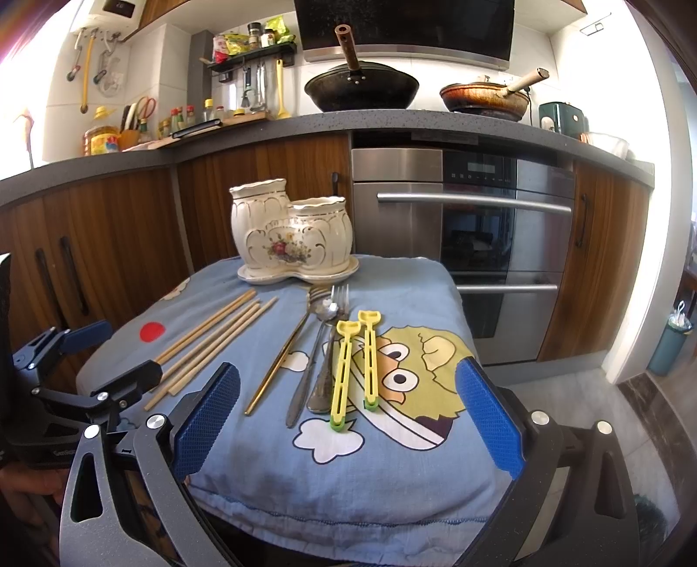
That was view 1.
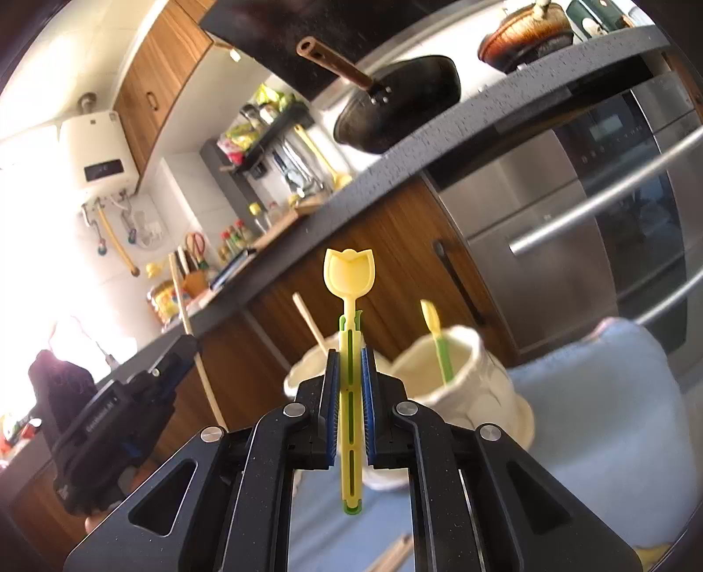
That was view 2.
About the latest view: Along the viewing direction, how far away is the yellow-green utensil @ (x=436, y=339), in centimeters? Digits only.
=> 20.2
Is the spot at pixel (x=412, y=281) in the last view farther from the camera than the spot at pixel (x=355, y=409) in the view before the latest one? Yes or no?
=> Yes.
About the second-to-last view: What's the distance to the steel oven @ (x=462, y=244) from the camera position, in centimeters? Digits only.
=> 59.6
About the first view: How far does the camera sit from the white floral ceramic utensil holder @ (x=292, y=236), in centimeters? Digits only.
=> 34.4
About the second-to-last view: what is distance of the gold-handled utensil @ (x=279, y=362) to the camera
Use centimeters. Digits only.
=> 22.9
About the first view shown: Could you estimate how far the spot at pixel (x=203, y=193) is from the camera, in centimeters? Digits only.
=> 59.0
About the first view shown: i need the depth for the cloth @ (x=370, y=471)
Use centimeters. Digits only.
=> 13.4
